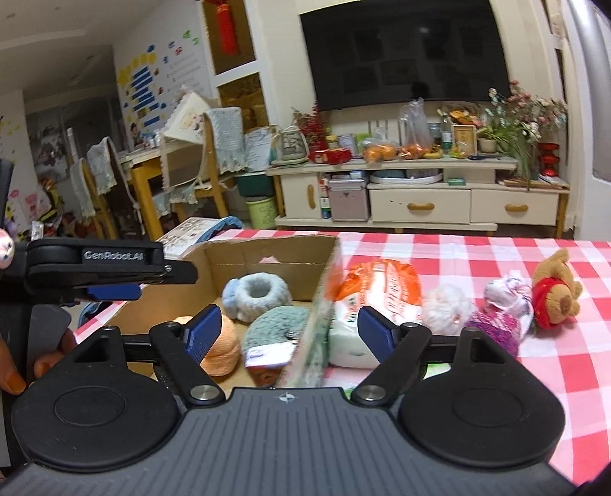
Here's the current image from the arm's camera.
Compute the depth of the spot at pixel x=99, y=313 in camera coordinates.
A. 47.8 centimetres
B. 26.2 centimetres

A.

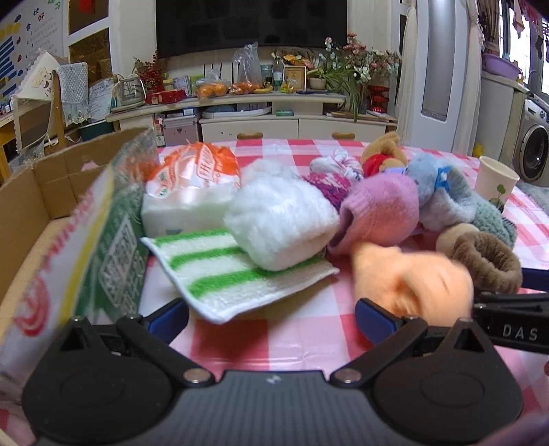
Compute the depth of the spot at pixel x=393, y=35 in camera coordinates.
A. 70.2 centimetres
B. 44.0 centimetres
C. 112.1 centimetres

C.

